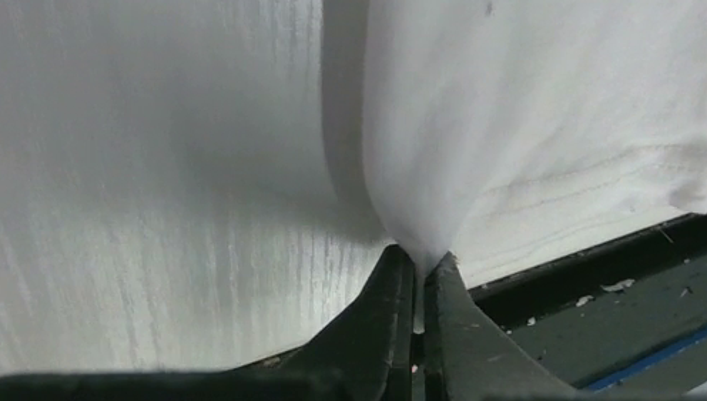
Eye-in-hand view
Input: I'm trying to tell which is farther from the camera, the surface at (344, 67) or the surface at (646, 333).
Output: The surface at (646, 333).
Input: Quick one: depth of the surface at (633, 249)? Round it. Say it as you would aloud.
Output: Twenty-two centimetres.
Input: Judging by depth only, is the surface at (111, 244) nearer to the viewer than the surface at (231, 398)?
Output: No.
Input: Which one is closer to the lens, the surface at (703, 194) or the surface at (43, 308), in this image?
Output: The surface at (43, 308).
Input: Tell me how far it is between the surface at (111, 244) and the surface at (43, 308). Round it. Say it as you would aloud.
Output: Two centimetres.
